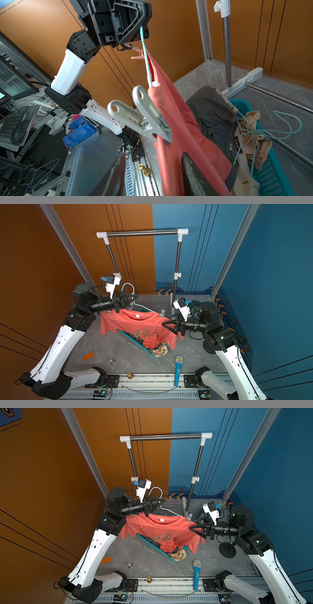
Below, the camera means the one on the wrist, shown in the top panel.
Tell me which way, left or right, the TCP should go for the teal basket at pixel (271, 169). right
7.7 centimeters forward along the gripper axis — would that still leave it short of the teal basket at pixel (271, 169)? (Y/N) Y
